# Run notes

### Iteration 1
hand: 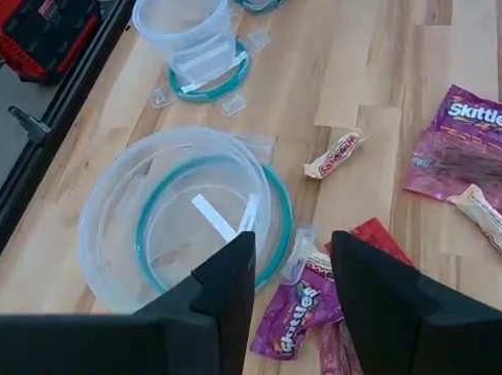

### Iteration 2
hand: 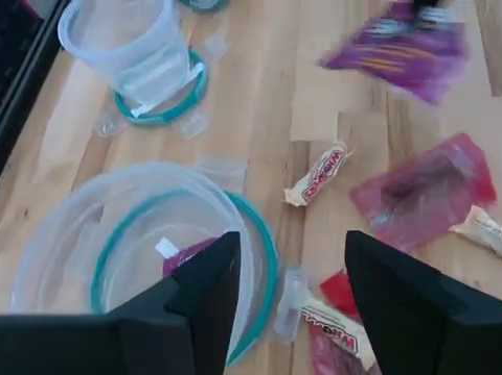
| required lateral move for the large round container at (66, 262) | left |
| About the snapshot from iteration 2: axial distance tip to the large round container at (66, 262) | 7.1 inches |
